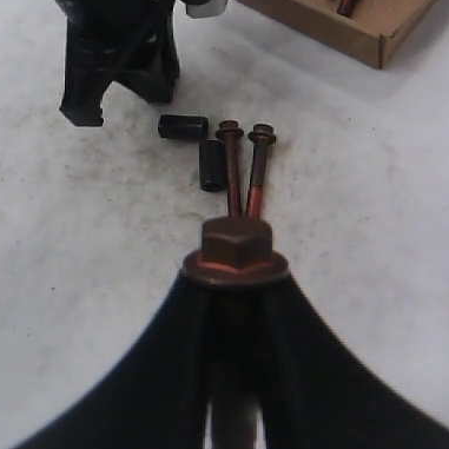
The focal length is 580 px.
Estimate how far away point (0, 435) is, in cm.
35.7
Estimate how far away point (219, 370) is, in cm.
10.8
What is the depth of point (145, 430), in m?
0.064
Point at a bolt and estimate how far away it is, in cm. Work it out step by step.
Position in the image: (262, 136)
Edges: (260, 211), (262, 124)
Apparent size = sqrt((262 - 260)^2 + (211 - 124)^2) = 87 px
Physical size: about 6.2 cm
Depth = focal length * physical size / apparent size = 580 * 6.2 / 87 = 41.3 cm
